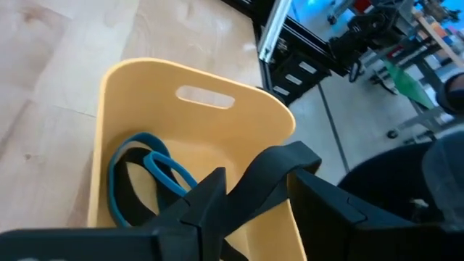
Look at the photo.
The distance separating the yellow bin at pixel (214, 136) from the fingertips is 0.10 m.
